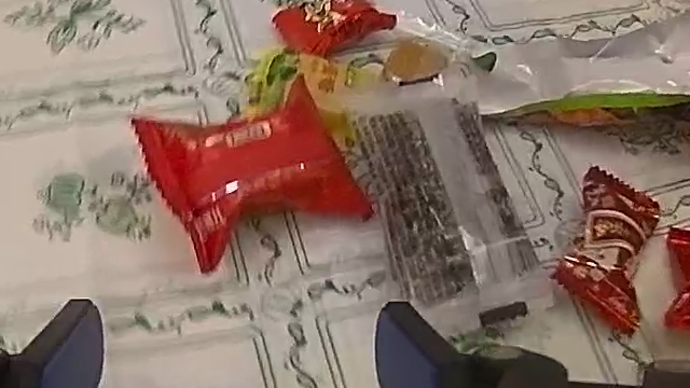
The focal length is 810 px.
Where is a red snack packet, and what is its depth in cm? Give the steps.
Pixel: (228, 171)
Edge pixels: (162, 198), (332, 139)
Size in pixels = sqrt((332 - 162)^2 + (198 - 139)^2) = 180 px
True size ≈ 5.5 cm
Distance from the camera = focal length * true size / size in pixels = 810 * 5.5 / 180 = 24.8 cm
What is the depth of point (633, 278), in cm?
23.9
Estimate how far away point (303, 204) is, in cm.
24.8
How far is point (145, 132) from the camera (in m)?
0.239
